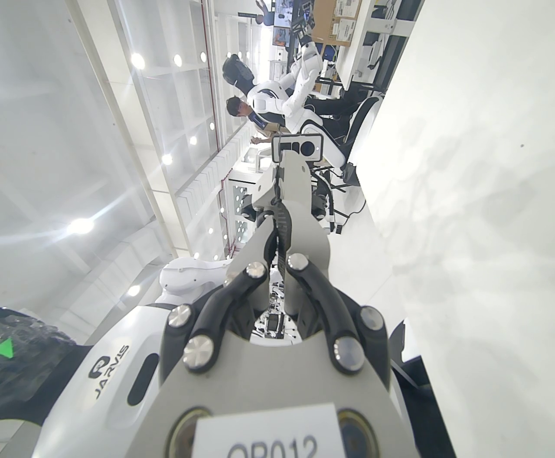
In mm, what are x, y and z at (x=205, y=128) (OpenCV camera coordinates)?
(-1976, -1983, 4425)

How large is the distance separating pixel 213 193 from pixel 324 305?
16.678 feet

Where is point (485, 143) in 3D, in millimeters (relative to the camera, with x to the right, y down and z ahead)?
(177, -64, 176)

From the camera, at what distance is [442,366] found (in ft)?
0.61

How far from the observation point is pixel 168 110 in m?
3.45

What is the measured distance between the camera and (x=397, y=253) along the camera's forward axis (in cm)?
29.6

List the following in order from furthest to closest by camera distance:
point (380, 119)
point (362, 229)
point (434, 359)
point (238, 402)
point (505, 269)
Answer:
point (362, 229)
point (380, 119)
point (434, 359)
point (505, 269)
point (238, 402)

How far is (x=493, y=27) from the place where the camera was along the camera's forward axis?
179 mm

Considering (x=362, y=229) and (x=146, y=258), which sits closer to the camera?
(x=362, y=229)

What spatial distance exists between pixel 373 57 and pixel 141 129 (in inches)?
124.96

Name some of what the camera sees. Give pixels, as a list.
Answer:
- zip tie [283,226]

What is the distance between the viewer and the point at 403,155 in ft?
1.02

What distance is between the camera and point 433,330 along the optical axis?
0.672 ft

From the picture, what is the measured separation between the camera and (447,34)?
0.24 metres

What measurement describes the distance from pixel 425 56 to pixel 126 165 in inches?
161.07

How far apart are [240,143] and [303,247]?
552.3 centimetres

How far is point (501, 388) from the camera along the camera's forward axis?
13.6 cm

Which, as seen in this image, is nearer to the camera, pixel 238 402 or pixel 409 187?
pixel 238 402
